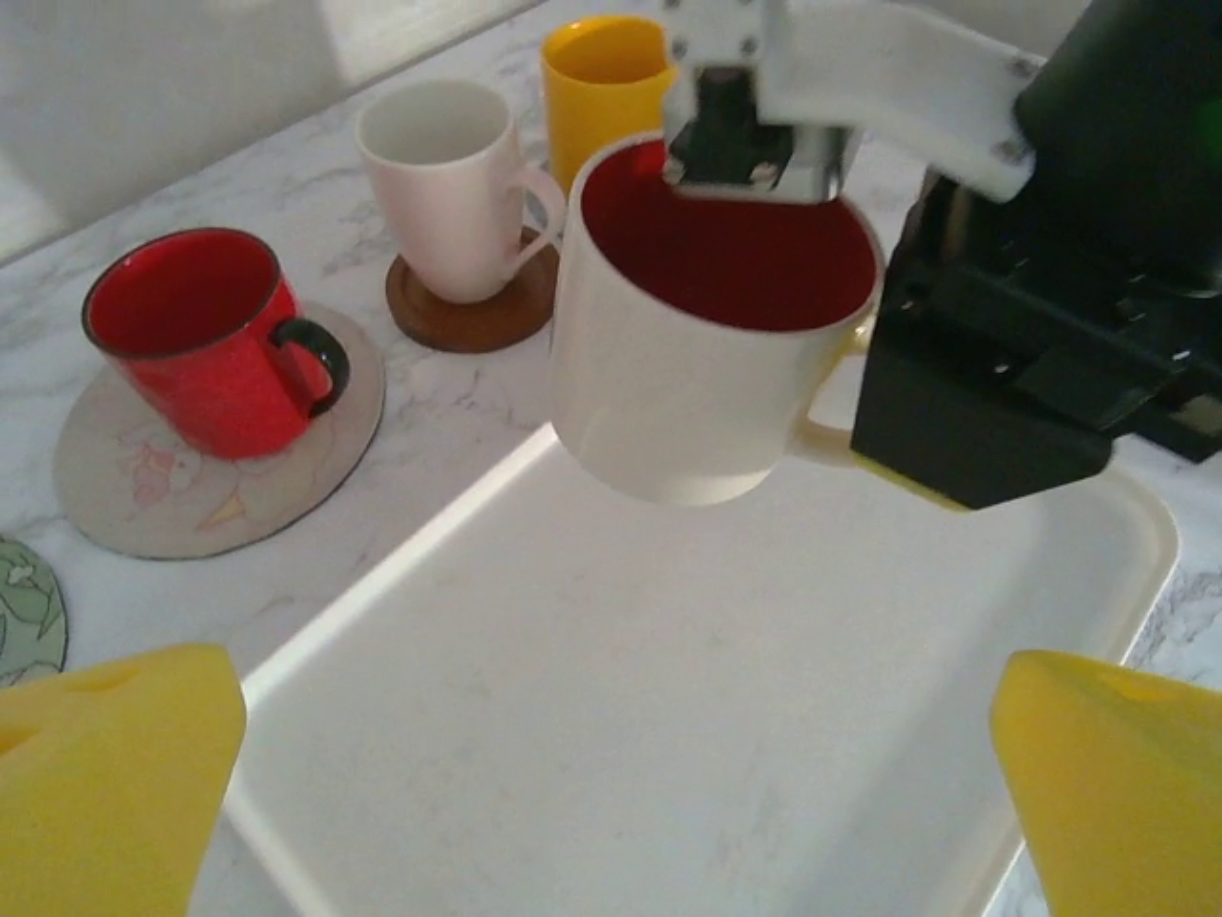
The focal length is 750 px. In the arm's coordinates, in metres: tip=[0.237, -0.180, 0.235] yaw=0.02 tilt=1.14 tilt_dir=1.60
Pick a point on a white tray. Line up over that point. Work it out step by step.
White tray: pixel (592, 702)
Spot straight below the gripper: (629, 887)
Offset right in the picture ≈ -0.015 m
Offset up in the picture ≈ 0.068 m
Picture right, in the arm's axes = (cos(yaw), sin(yaw)) = (cos(0.02), sin(0.02)) = (1.000, 0.020)
Picture up, in the arm's axes = (-sin(yaw), cos(yaw)) = (-0.020, 1.000)
Move = offset right × picture right + offset up × picture up = -0.015 × (1.000, 0.020) + 0.068 × (-0.020, 1.000) = (-0.016, 0.068) m
New position = tip + move = (0.237, -0.180) + (-0.016, 0.068) = (0.221, -0.112) m
Distance to move = √((-0.016)² + 0.068²) = 0.070 m
Lined up to begin with (within 0.02 m)? 0.070 ≥ 0.02, so no
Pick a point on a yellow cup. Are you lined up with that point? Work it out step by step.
Yellow cup: pixel (583, 48)
Spot straight below the gripper: (629, 887)
Offset right in the picture ≈ -0.026 m
Offset up in the picture ≈ 0.429 m
Picture right, in the arm's axes = (cos(yaw), sin(yaw)) = (cos(0.02), sin(0.02)) = (1.000, 0.020)
Picture up, in the arm's axes = (-sin(yaw), cos(yaw)) = (-0.020, 1.000)
Move = offset right × picture right + offset up × picture up = -0.026 × (1.000, 0.020) + 0.429 × (-0.020, 1.000) = (-0.035, 0.428) m
New position = tip + move = (0.237, -0.180) + (-0.035, 0.428) = (0.202, 0.248) m
Distance to move = √((-0.035)² + 0.428²) = 0.429 m
Lined up (within 0.02 m)? 0.429 ≥ 0.02, so no
